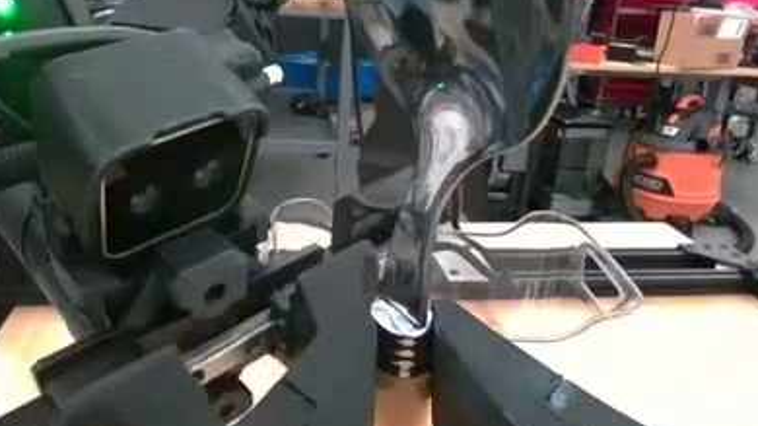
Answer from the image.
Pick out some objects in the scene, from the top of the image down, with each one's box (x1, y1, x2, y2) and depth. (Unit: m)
- cardboard box: [655, 10, 750, 70]; 2.701 m
- red storage bin: [587, 78, 655, 109]; 3.163 m
- orange vacuum cleaner: [618, 93, 754, 253]; 2.781 m
- clear plastic container: [433, 212, 641, 342]; 0.610 m

